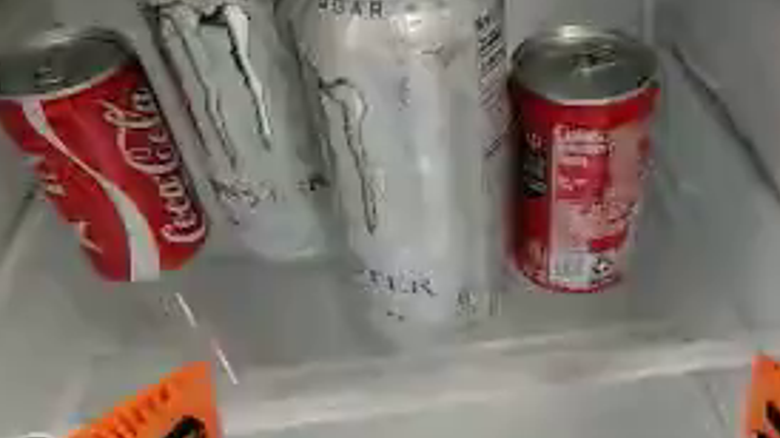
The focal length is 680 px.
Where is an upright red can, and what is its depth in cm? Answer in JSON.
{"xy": [582, 169], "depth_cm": 25.7}
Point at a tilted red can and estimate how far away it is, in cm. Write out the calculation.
Position in the image: (95, 157)
Opposite edges: (43, 37), (151, 279)
Size in pixels = √((151 − 43)² + (279 − 37)²) = 265 px
Actual size ≈ 11.2 cm
Distance = focal length × actual size ÷ size in pixels = 680 × 11.2 ÷ 265 = 28.7 cm
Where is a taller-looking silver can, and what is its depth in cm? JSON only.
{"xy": [402, 129], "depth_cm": 20.8}
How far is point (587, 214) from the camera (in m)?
0.272
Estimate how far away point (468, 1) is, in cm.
19.3
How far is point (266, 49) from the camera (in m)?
0.249
